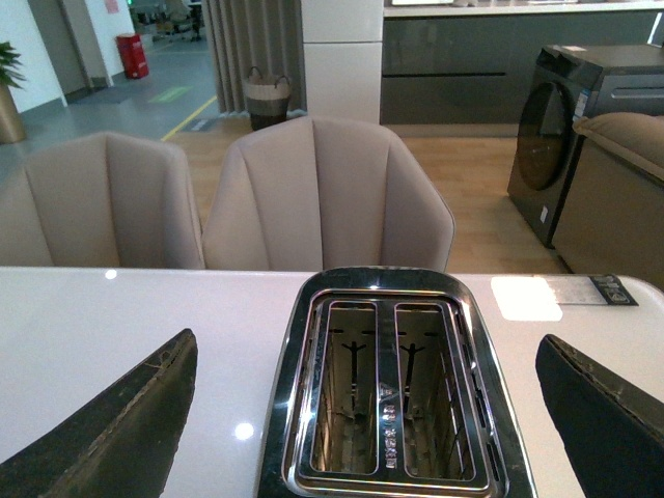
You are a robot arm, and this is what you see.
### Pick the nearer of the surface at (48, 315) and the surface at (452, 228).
surface at (48, 315)

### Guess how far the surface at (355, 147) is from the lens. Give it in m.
0.86

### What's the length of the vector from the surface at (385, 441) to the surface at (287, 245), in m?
0.68

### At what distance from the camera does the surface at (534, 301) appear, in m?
0.64

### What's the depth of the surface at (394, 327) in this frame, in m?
0.32

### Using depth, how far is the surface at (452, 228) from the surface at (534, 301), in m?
0.24

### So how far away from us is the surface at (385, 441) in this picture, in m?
0.23

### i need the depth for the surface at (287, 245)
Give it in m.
0.89

